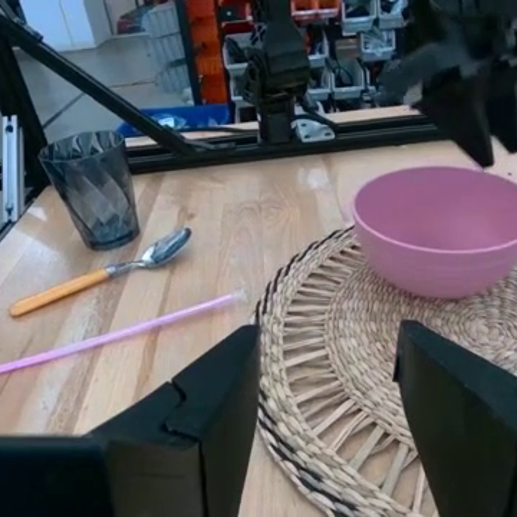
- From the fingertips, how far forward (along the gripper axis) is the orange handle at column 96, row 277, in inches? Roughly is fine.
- 13 inches
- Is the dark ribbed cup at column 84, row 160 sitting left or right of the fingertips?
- left
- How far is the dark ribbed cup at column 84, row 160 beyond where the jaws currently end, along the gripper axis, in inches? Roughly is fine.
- 15 inches
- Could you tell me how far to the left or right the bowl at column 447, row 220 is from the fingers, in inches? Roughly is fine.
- right: 6 inches
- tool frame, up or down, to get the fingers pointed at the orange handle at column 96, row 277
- down
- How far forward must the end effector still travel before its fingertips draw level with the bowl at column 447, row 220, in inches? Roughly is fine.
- 13 inches
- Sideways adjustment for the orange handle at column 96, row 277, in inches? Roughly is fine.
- left: 8 inches
